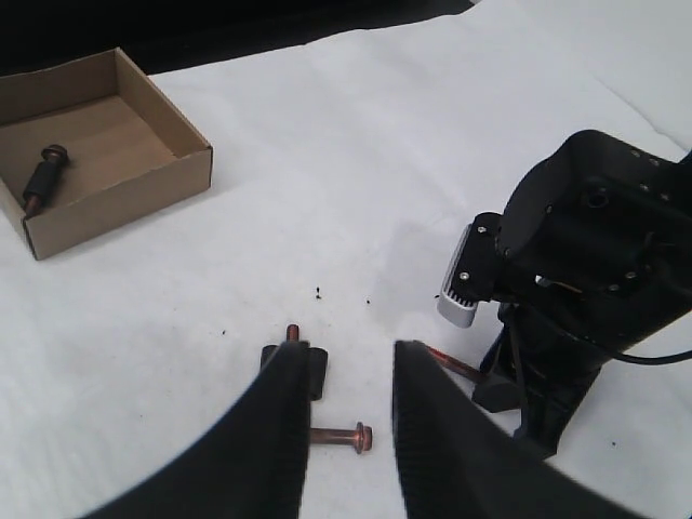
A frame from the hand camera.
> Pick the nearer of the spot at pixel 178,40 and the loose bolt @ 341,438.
The loose bolt @ 341,438.
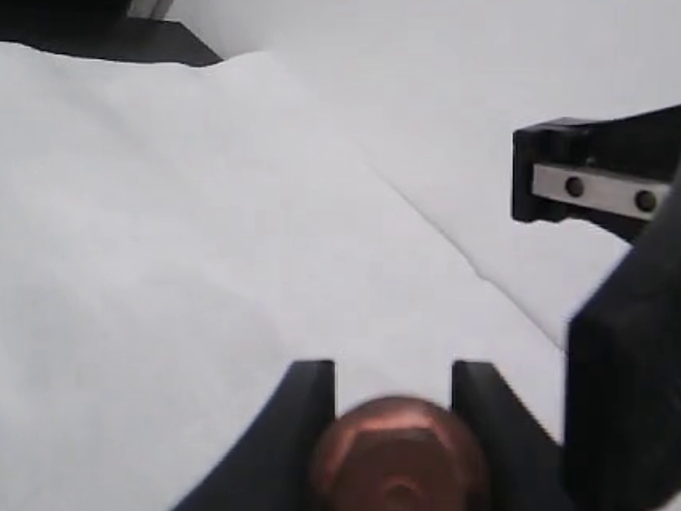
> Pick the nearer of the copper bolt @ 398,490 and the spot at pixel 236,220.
The copper bolt @ 398,490.
